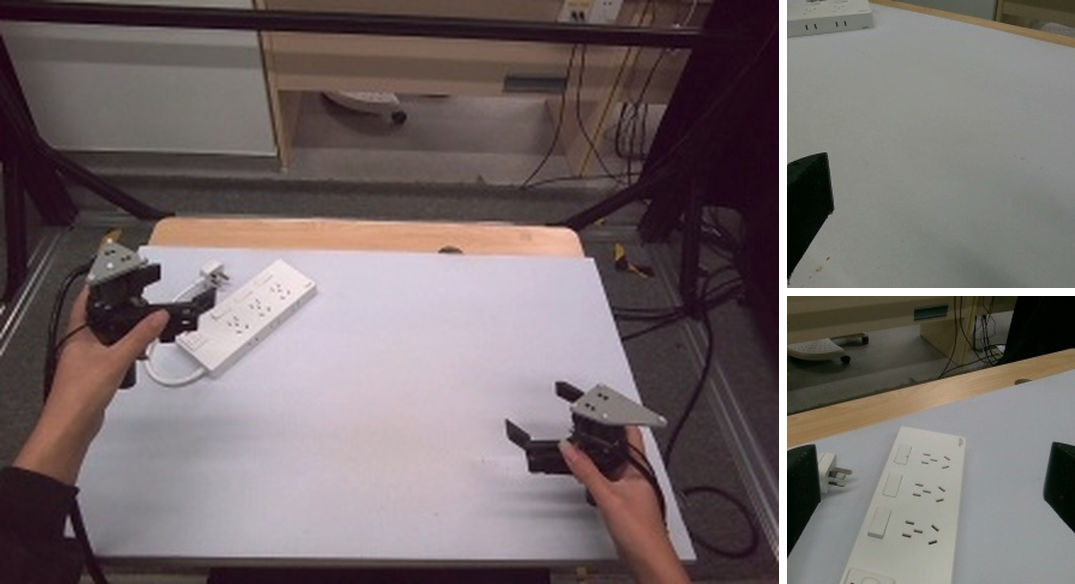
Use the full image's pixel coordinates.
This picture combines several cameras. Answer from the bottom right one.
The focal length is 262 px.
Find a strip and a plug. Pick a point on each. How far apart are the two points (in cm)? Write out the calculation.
Strip: at (913, 512), depth ≈ 24.6 cm
Plug: at (832, 475), depth ≈ 27.5 cm
Gap in the image plane ≈ 9.1 cm
Depth gap = 27.5 - 24.6 = 2.9 cm
Total distance = sqrt(gap in the image plane^2 + depth gap^2) = sqrt(9.1^2 + 2.9^2) = 9.6 cm
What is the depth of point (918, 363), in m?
1.768
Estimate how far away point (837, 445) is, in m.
0.342
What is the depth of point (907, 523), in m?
0.238
